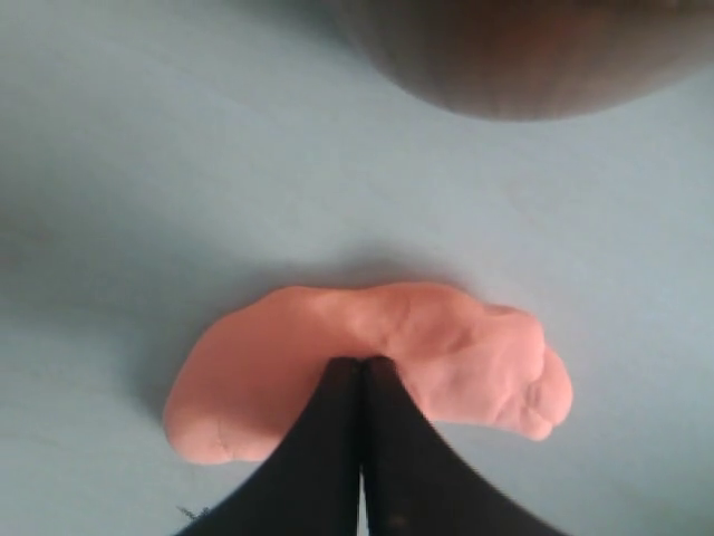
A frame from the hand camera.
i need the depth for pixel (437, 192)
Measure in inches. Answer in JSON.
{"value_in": 4.4}

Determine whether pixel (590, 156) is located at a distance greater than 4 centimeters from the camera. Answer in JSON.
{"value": true}

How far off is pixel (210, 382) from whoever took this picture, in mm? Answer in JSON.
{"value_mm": 114}

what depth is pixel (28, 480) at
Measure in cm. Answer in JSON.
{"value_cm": 12.9}

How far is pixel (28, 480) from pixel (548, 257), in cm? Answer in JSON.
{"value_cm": 12.8}

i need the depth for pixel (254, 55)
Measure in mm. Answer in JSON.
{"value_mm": 111}

